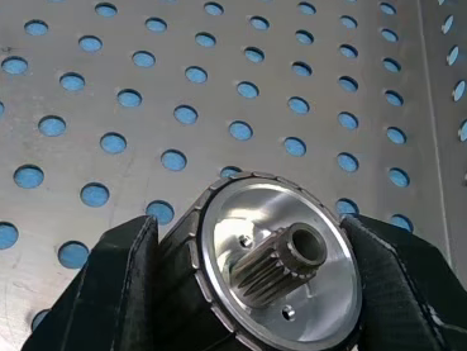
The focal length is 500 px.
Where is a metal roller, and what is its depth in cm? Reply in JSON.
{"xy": [258, 285], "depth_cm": 8.4}
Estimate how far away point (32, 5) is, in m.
0.139
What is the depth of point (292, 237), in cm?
8.3
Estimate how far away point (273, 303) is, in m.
0.089
